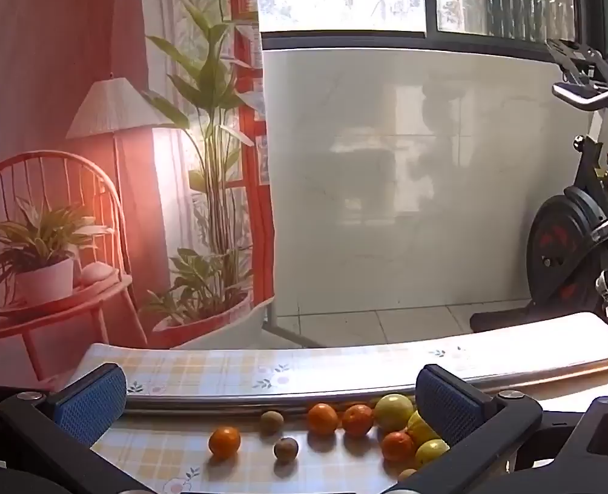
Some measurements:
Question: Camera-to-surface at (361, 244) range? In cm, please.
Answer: 166.3 cm

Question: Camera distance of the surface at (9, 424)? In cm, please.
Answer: 7.3 cm

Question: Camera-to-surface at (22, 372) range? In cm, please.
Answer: 87.9 cm

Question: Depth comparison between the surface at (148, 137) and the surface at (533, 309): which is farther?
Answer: the surface at (533, 309)

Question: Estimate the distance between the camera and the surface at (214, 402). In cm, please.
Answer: 54.8 cm

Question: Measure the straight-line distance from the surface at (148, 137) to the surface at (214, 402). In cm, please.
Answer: 71.3 cm

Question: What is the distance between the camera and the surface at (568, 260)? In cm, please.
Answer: 128.2 cm

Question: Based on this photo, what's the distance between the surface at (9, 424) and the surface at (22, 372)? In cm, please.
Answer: 103.2 cm

